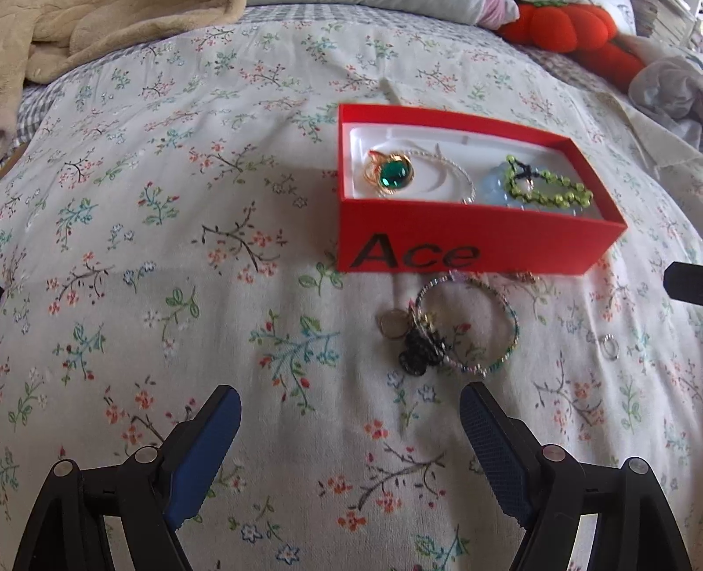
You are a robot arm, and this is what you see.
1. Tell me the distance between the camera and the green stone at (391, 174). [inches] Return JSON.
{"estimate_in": 6}
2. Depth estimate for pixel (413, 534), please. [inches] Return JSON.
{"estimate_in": 4}
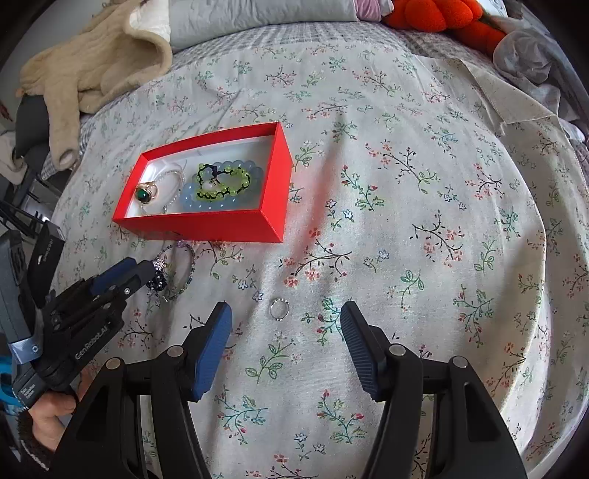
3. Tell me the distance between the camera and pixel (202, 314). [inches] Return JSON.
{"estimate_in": 7}
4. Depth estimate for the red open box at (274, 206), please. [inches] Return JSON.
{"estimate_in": 7}
